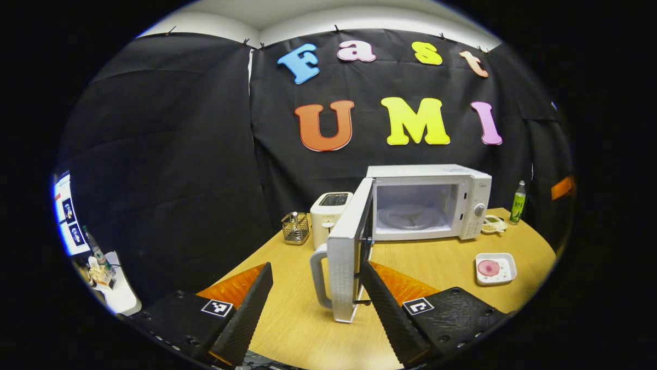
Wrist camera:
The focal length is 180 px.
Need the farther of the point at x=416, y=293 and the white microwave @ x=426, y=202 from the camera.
the white microwave @ x=426, y=202
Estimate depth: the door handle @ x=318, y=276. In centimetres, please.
about 22.3 cm
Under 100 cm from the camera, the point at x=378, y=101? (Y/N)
Y
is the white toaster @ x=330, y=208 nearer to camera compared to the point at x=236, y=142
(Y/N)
Y
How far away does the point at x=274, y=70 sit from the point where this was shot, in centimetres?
about 78.8 cm
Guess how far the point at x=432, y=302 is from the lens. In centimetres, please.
about 6.1 cm
